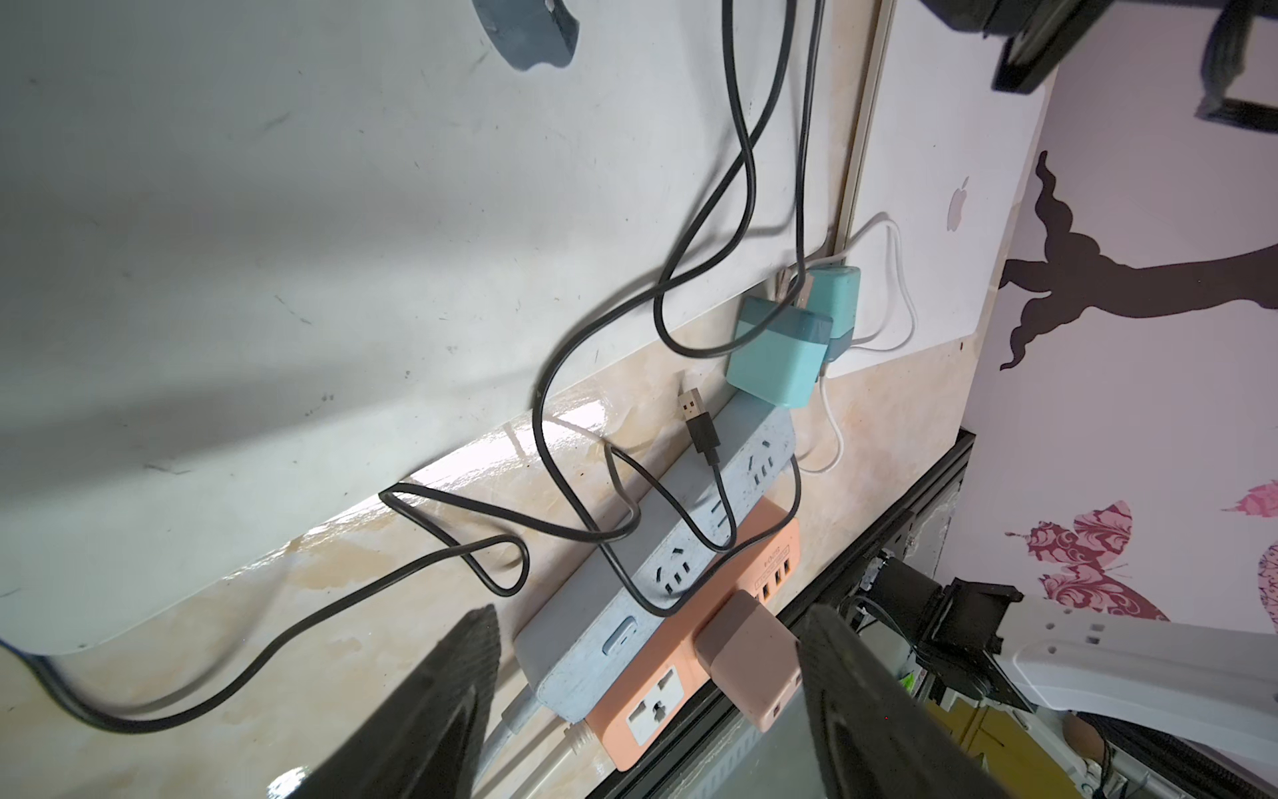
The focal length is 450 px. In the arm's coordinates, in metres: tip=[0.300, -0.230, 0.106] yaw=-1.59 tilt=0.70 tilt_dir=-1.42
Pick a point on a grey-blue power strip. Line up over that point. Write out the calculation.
Grey-blue power strip: pixel (592, 628)
Spot straight below the gripper: (480, 462)
Error right in the image ≈ 0.029 m
Error up in the image ≈ -0.075 m
Image right, in the arm's axes = (cos(yaw), sin(yaw)) = (cos(-1.59), sin(-1.59)) = (-0.019, -1.000)
Image up, in the arm's axes = (-sin(yaw), cos(yaw)) = (1.000, -0.019)
Move = error right * image right + error up * image up = 0.029 * (-0.019, -1.000) + (-0.075) * (1.000, -0.019) = (-0.076, -0.028) m
Goal = tip + move = (0.300, -0.230) + (-0.076, -0.028) = (0.224, -0.258) m
Distance to move = sqrt((-0.076)^2 + (-0.028)^2) = 0.081 m
Lined up before the move (within 0.02 m)? 0.081 >= 0.02, so no
